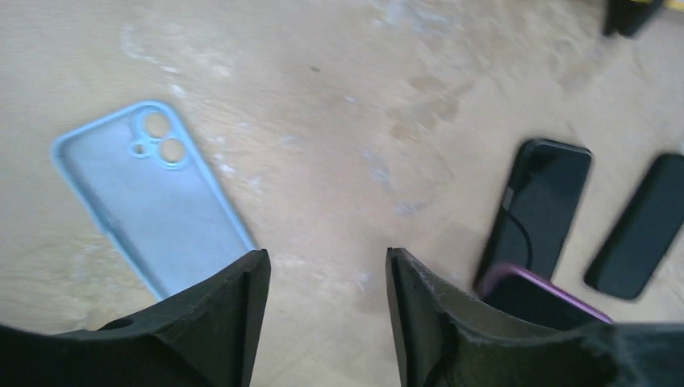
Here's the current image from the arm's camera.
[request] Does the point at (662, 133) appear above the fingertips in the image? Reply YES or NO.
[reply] YES
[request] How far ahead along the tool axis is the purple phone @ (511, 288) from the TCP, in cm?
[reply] 6.3
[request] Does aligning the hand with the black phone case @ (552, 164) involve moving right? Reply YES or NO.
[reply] YES
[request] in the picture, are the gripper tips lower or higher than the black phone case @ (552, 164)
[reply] lower
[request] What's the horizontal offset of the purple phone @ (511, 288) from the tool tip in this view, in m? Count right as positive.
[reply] 0.152
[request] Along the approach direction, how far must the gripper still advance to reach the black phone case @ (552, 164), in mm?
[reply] 132
